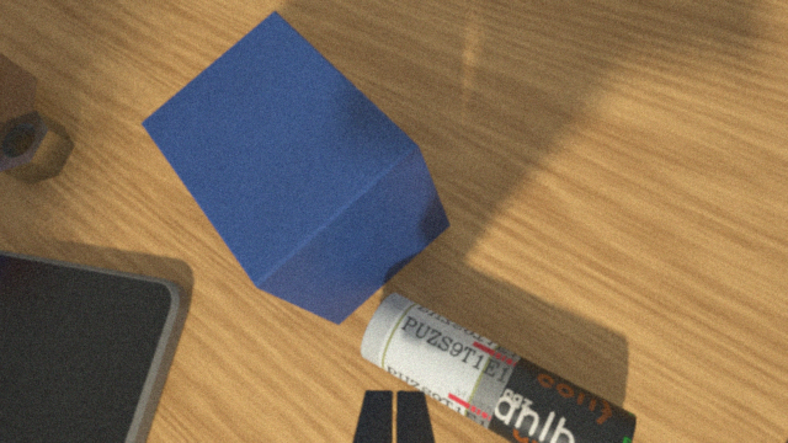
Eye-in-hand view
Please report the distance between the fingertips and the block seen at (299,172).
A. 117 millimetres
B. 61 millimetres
B.
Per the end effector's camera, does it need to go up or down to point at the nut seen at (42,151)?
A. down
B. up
B.
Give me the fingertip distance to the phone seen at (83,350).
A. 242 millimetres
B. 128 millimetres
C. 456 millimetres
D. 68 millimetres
B.
